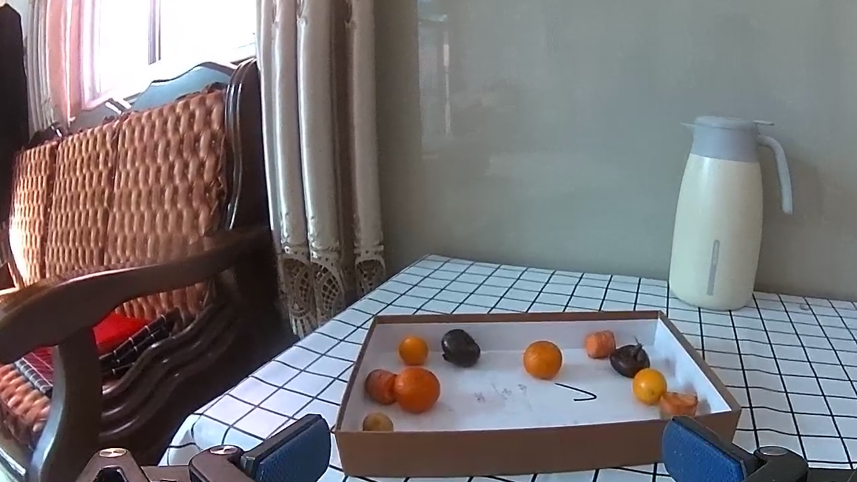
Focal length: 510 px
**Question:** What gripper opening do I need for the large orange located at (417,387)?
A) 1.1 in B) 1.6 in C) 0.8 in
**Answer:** B) 1.6 in

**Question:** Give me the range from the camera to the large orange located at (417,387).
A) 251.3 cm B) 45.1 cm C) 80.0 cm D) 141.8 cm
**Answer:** B) 45.1 cm

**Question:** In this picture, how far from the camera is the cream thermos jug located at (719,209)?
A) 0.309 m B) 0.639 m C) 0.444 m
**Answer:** B) 0.639 m

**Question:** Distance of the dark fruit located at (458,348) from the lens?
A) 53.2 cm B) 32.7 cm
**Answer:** A) 53.2 cm

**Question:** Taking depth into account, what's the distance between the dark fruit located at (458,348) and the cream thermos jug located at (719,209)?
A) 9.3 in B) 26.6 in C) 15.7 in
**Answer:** C) 15.7 in

